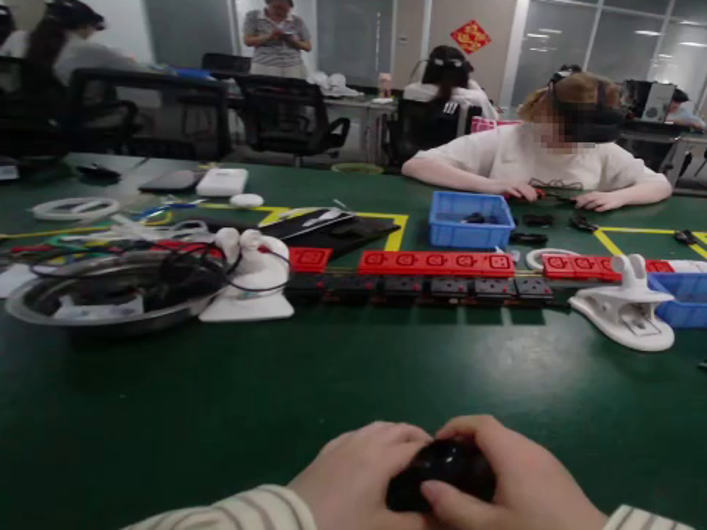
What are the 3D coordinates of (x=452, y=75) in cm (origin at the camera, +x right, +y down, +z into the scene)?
(45.5, -125.9, 216.3)

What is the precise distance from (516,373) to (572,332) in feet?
0.347

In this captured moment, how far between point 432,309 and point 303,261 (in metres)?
0.177

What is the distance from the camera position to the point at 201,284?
1.710 ft

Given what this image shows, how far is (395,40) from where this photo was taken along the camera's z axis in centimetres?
497.7

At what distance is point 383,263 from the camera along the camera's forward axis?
60.0 cm

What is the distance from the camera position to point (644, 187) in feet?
3.081

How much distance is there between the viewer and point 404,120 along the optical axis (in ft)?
8.185

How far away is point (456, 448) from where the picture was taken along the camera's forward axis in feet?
1.013

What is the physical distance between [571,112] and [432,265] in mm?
620

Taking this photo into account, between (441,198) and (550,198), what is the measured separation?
302mm

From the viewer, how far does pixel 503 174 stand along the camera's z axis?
1091 millimetres

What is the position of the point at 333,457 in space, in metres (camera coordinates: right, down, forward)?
(-0.007, 0.157, 0.328)

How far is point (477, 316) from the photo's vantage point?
0.537 m

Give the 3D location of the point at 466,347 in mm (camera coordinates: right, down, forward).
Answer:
(117, 117, 491)

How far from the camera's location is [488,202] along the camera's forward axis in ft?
2.717

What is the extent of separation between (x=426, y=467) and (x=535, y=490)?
0.229 ft
